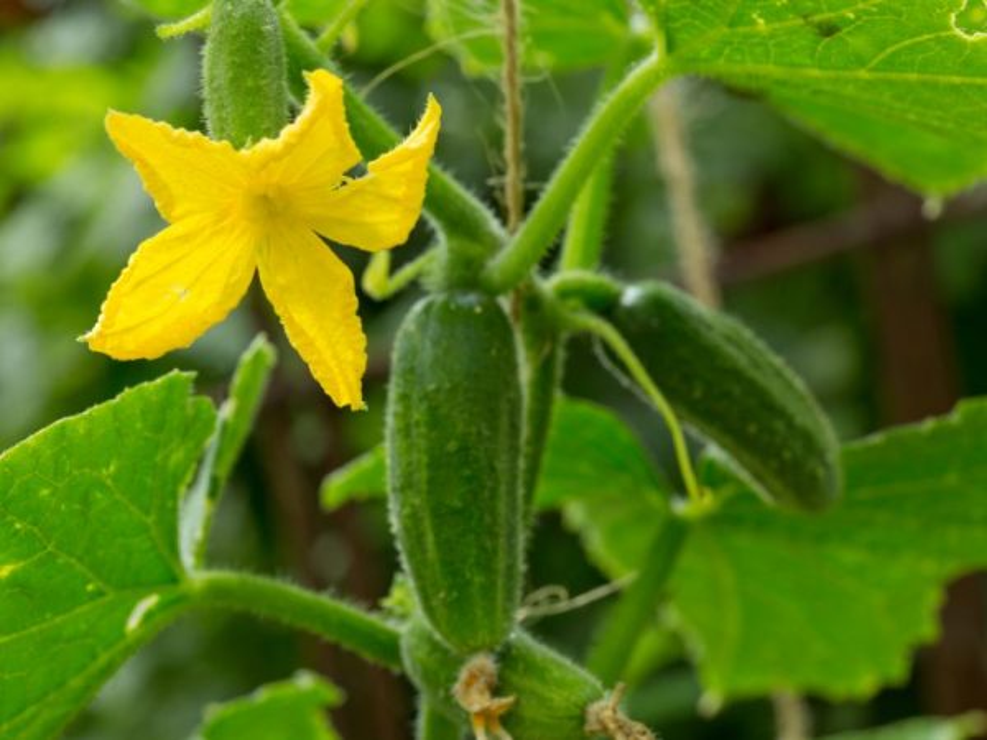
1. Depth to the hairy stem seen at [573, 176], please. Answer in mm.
659 mm
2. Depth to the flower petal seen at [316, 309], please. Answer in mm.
584 mm
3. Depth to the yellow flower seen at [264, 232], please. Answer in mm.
588 mm
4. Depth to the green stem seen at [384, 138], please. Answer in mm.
649 mm
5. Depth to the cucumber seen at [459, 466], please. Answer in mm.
641 mm
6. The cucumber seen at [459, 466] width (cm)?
3.2 cm
